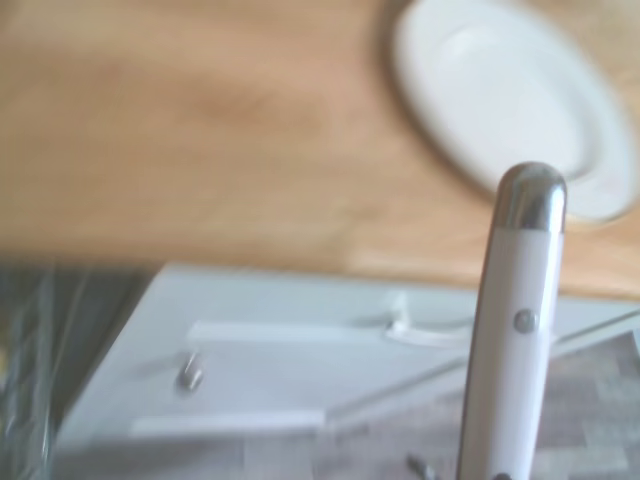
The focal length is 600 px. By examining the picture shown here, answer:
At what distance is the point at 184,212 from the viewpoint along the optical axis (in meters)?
0.36

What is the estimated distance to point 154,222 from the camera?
353 millimetres

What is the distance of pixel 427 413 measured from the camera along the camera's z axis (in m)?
1.50

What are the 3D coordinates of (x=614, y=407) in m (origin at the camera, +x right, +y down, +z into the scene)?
(0.863, 0.495, 1.825)

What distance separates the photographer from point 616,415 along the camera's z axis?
1.81 meters

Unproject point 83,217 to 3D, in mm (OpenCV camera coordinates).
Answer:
(-135, -14, 333)

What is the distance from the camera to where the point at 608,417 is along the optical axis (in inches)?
70.77

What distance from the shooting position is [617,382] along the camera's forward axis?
187.6 cm

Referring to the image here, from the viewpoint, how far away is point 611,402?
1.83 metres

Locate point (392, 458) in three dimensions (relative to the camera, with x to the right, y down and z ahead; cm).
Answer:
(15.0, 50.3, 140.9)

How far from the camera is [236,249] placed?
1.228ft

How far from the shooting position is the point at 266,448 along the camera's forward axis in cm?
127.0
